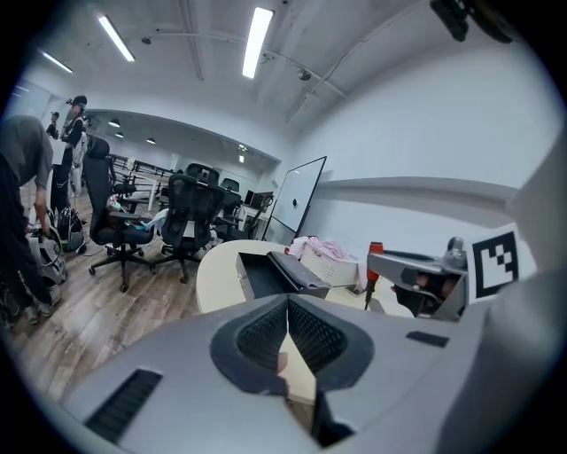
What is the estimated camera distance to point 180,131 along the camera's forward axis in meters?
3.641

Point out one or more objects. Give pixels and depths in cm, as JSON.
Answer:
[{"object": "box", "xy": [275, 270], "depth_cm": 46.6}, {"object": "screwdriver", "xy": [376, 249], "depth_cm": 17.7}]

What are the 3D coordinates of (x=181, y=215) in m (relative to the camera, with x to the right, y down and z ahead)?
(-0.958, -0.110, 1.052)

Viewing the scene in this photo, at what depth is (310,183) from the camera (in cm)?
143.7

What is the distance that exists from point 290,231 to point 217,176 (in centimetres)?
140.6

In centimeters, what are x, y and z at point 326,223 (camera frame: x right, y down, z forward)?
(46.6, -5.4, 146.5)

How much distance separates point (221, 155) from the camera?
4.437 meters

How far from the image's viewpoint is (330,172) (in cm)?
141.1

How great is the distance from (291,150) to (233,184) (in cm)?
168.4

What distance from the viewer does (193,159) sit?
13.461 feet

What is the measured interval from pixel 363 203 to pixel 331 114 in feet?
5.812

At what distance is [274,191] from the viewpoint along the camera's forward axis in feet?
10.833

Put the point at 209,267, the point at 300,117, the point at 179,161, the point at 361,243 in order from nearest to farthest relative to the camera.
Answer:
1. the point at 209,267
2. the point at 361,243
3. the point at 300,117
4. the point at 179,161

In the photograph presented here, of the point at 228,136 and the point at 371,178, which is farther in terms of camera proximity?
the point at 228,136

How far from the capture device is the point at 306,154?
7.119 feet

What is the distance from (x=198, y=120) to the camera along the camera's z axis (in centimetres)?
218.5

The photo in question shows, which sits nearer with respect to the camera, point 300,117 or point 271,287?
point 271,287

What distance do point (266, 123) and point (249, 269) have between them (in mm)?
3386
